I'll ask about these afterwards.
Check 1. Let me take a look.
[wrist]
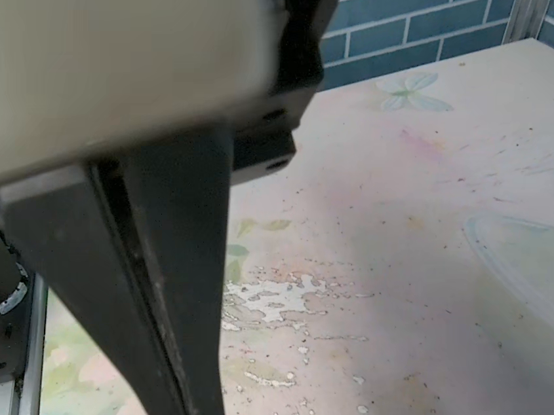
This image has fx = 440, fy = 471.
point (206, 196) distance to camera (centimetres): 8.3
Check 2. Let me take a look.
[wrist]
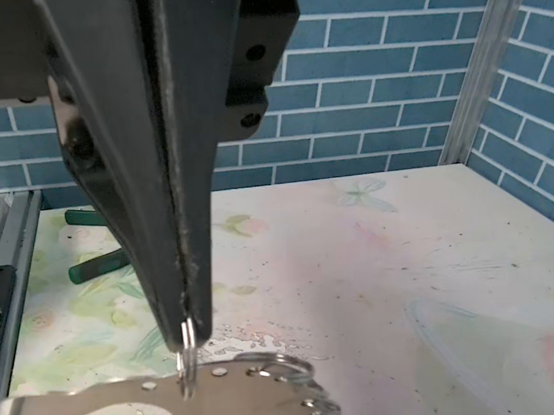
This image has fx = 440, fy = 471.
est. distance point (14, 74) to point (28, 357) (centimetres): 36.2
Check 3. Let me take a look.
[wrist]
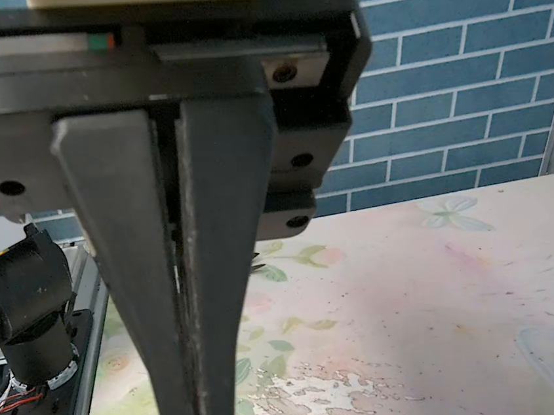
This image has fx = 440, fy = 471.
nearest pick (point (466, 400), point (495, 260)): point (466, 400)
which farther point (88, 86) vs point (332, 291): point (332, 291)
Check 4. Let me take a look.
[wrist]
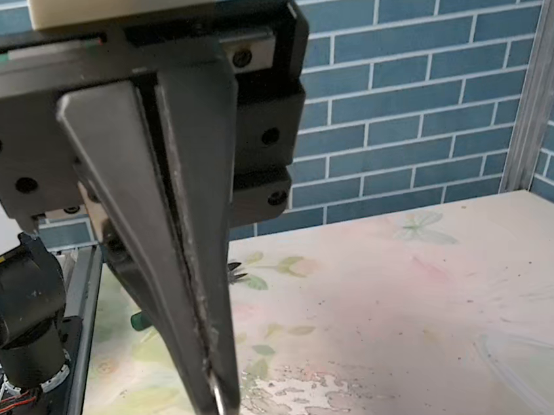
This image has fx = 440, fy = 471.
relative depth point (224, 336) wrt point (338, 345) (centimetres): -38.2
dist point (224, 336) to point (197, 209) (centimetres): 2.8
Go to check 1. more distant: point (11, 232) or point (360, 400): point (360, 400)
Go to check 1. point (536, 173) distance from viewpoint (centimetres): 51.9
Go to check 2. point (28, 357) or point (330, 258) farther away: point (330, 258)
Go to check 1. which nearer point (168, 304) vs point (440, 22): point (168, 304)
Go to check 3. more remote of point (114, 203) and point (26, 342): point (26, 342)
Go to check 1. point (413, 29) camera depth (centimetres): 74.7
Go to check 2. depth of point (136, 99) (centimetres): 9.9
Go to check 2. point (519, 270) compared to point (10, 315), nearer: point (10, 315)
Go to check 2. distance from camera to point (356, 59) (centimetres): 75.5
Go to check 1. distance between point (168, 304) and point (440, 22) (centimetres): 76.3
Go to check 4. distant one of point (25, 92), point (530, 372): point (530, 372)
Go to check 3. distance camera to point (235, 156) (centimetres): 8.9
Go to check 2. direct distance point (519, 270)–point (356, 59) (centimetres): 36.8
